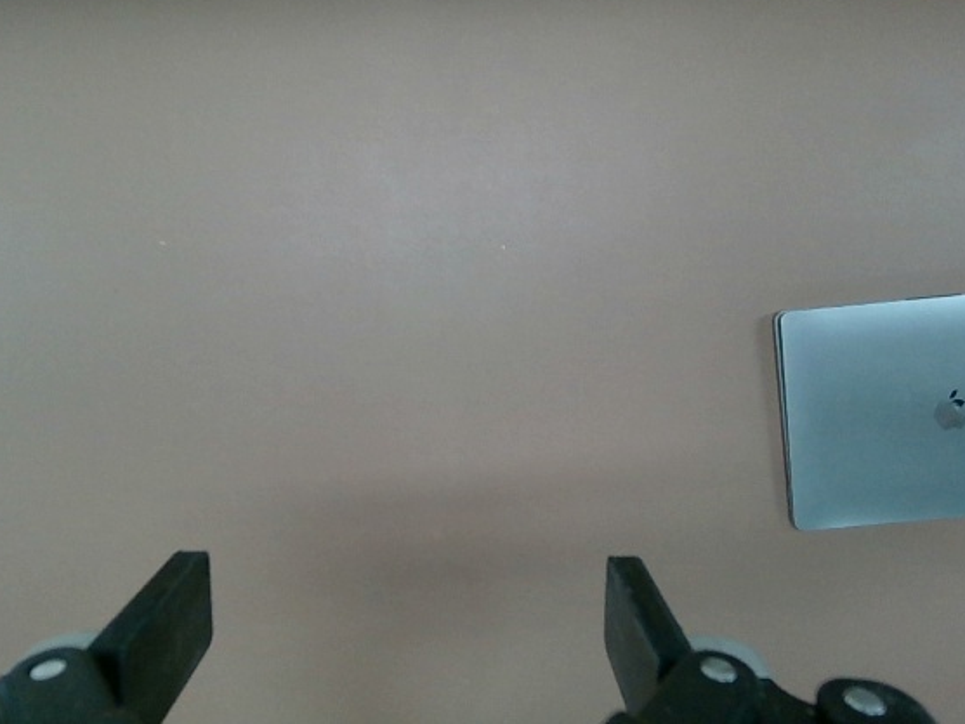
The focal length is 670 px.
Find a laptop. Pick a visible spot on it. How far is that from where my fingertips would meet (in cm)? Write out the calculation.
Where the fingertips would meet: pixel (410, 569), depth: about 16.4 cm
Laptop: pixel (892, 384), depth: about 63.2 cm
Forward = object depth - fingertip depth = 63.2 - 16.4 = 46.8 cm
Right of the fingertips: about 42.7 cm
Down from the fingertips: about 0.4 cm
Total distance = sqrt(forward^2 + right^2 + down^2) = sqrt(46.8^2 + 42.7^2 + 0.4^2) = 63.4 cm
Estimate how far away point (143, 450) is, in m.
0.651
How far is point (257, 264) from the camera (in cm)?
64.7
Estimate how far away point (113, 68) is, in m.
0.648
